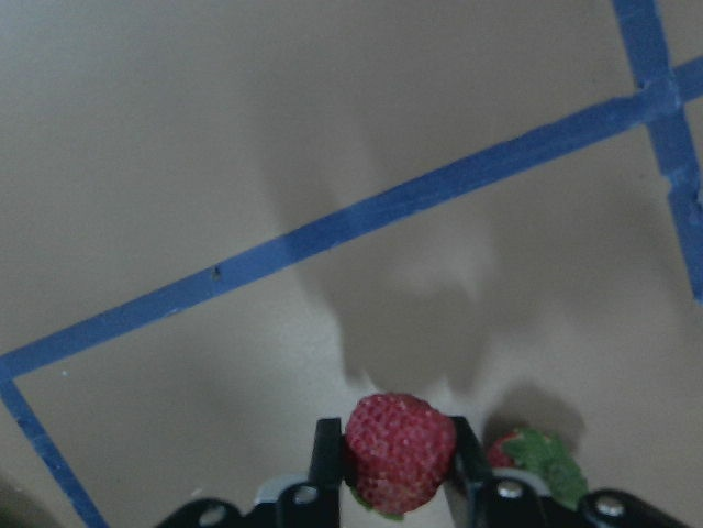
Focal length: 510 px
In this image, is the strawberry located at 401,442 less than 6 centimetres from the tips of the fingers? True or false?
true
